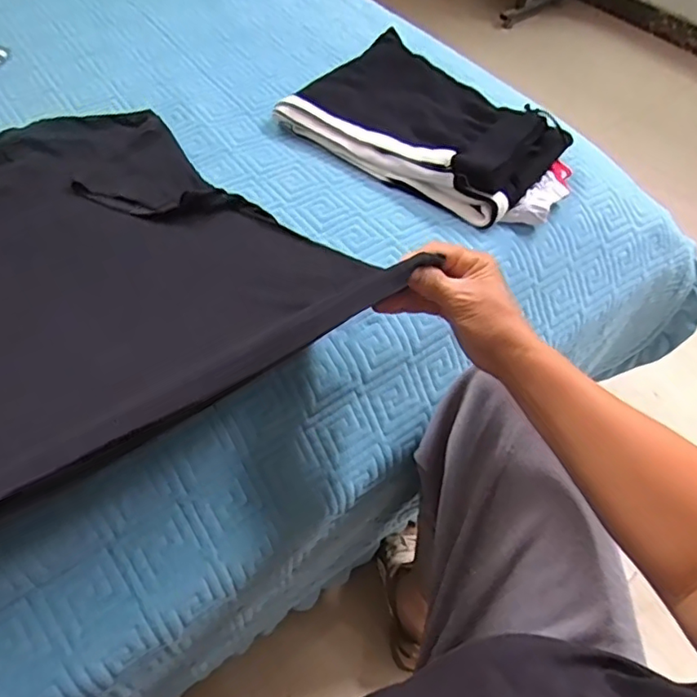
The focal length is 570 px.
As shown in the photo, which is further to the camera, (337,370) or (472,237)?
(472,237)

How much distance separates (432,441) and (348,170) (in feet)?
1.211

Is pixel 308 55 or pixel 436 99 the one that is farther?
pixel 308 55

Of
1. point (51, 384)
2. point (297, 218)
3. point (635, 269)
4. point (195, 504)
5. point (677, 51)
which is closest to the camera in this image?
point (51, 384)

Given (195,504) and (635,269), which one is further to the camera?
(635,269)

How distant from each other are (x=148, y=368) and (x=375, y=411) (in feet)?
0.784

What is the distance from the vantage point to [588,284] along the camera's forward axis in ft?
2.441

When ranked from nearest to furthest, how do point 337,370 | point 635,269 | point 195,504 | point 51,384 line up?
1. point 51,384
2. point 195,504
3. point 337,370
4. point 635,269

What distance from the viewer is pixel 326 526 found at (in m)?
0.599

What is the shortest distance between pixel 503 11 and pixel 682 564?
241.7cm

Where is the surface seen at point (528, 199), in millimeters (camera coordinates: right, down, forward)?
(219, -181, 693)

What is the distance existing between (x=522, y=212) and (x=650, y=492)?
39.6 cm

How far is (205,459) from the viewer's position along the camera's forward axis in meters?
0.513

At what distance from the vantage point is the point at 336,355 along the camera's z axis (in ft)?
1.885

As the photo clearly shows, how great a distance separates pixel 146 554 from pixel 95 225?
361mm

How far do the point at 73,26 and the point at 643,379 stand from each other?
4.024ft

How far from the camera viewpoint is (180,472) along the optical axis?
50.3cm

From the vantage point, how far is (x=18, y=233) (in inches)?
24.63

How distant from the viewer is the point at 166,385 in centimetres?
42.7

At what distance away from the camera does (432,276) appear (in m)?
0.457

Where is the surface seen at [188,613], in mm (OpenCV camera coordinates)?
(-142, 236, 506)

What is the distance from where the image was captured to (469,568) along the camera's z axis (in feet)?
1.652

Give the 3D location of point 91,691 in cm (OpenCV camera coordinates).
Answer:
(-21.5, 28.7, 47.5)
